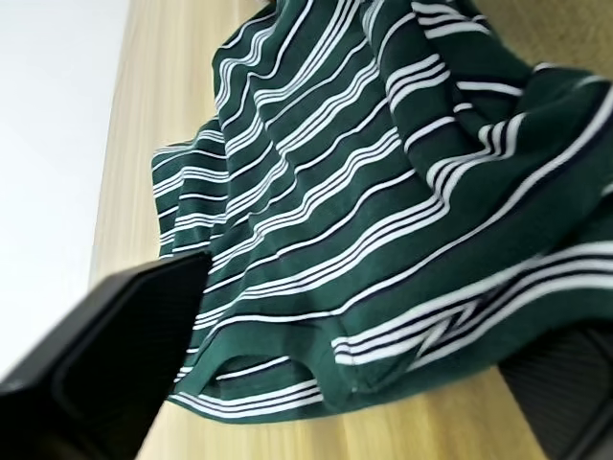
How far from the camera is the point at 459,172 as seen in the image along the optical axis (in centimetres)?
10.4

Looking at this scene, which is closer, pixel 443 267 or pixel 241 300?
pixel 443 267

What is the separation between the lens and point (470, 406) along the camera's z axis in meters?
0.11

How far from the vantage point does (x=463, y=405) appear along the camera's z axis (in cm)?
11.1

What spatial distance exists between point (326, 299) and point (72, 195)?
645 millimetres

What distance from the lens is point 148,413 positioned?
0.06 metres

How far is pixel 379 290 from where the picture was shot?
4.57 inches

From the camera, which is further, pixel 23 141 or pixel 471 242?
pixel 23 141

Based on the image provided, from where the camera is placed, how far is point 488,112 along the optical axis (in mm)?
108

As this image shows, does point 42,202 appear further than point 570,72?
Yes

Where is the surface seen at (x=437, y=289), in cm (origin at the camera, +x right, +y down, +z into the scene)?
(4.3, 1.5, 9.9)

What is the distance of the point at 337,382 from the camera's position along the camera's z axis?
0.12m

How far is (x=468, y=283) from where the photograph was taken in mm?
94

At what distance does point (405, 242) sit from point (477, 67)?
2.85 inches

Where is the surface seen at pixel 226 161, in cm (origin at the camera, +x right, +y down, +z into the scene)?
(-7.2, -7.1, 24.2)

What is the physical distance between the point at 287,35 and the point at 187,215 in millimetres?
157

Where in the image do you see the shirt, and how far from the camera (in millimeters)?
(382, 193), 133 millimeters

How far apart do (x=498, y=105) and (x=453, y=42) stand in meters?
0.03
